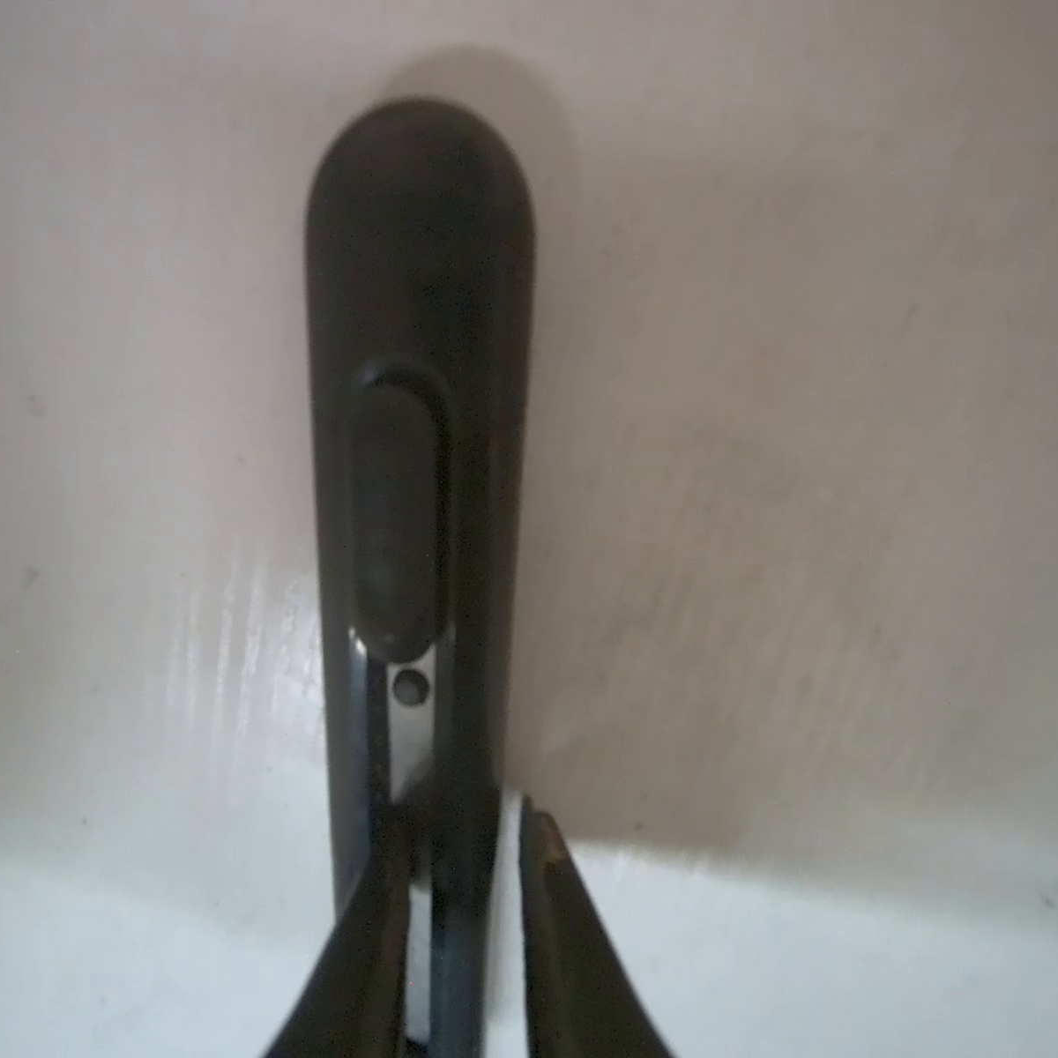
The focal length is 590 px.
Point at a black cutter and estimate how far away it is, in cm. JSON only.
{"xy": [421, 236], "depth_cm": 6.6}
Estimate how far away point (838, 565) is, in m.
0.081
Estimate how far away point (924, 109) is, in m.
0.066
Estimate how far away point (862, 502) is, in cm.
7.8
